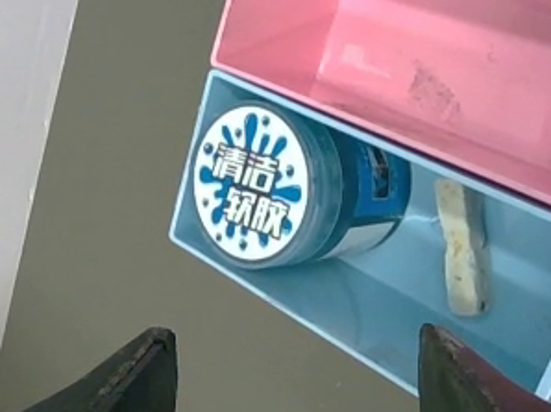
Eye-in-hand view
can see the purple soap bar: no
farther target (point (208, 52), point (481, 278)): point (208, 52)
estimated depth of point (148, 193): 420 millimetres
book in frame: no
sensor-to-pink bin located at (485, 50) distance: 295 millimetres
